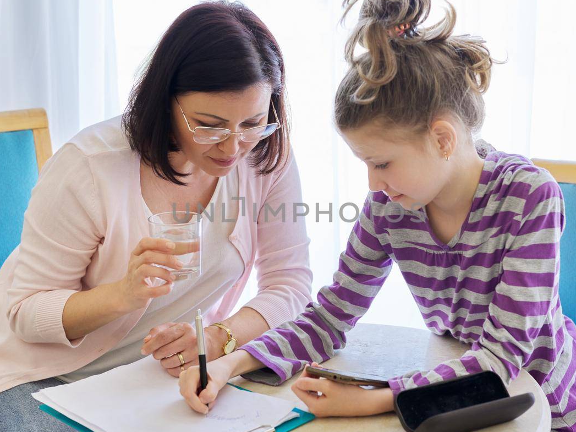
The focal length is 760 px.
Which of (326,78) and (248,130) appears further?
(326,78)

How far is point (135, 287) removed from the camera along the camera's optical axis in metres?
1.35

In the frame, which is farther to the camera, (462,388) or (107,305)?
(107,305)

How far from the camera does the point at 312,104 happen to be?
2.26m

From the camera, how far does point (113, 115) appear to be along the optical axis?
2659 millimetres

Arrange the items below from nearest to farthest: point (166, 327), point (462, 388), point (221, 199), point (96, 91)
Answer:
point (462, 388) → point (166, 327) → point (221, 199) → point (96, 91)

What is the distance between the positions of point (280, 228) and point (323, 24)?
0.74m

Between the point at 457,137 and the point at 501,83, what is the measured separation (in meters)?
0.81

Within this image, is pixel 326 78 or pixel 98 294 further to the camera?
pixel 326 78

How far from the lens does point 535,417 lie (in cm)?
108

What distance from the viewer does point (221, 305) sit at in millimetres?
1860

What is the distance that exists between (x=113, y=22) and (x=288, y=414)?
179 cm

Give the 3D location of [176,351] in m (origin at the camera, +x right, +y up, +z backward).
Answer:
(-0.19, -0.24, -1.33)

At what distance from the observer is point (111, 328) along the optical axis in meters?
1.62

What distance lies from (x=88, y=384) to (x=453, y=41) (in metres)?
0.83

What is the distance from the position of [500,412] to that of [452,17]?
607mm

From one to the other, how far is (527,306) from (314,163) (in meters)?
1.21

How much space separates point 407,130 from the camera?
123 cm

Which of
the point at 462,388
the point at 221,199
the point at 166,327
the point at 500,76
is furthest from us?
the point at 500,76

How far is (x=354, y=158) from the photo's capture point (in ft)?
7.24

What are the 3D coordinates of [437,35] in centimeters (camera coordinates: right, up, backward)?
(24, 30, -124)

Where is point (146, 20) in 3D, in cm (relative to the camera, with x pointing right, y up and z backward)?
(-47, 65, -251)

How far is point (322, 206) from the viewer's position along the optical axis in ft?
7.59
